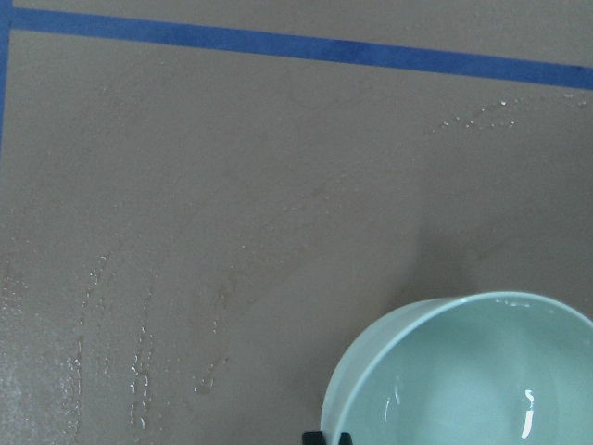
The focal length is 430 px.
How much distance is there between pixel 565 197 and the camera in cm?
20.2

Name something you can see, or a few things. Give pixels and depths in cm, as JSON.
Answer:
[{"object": "bowl", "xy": [463, 380], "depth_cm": 19.3}]

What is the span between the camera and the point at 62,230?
19.9cm

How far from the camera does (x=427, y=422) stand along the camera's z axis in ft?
0.637

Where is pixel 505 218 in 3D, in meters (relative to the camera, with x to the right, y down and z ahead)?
(0.098, -0.003, 0.202)

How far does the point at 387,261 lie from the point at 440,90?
0.083m

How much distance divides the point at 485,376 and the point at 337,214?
0.321ft

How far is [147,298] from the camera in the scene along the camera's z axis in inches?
7.91

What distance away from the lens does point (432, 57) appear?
0.198 metres

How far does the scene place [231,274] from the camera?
0.201m

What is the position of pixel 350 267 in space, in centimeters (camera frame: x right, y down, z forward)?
(2.5, 2.0, 20.2)

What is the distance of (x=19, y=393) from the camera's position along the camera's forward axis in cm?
20.2

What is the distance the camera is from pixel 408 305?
20.0 centimetres

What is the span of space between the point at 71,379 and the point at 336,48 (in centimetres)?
19.8

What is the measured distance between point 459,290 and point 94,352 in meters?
0.174
